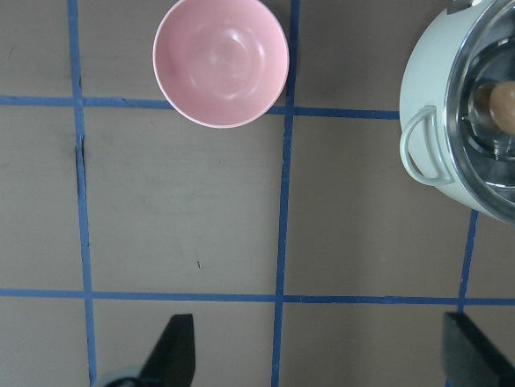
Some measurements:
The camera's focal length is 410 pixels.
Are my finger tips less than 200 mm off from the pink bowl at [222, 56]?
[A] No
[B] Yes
A

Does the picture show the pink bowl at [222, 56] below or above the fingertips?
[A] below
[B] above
B

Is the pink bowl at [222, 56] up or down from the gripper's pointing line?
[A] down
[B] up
B

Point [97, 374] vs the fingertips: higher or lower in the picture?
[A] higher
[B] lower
B

